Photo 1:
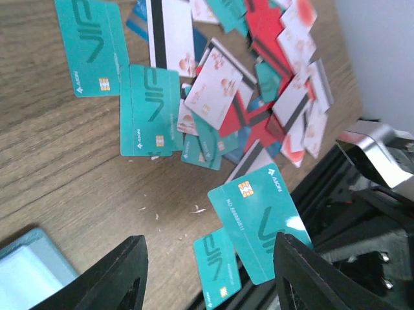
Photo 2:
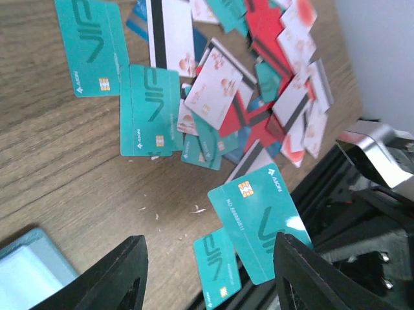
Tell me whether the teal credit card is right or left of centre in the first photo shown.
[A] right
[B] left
[B]

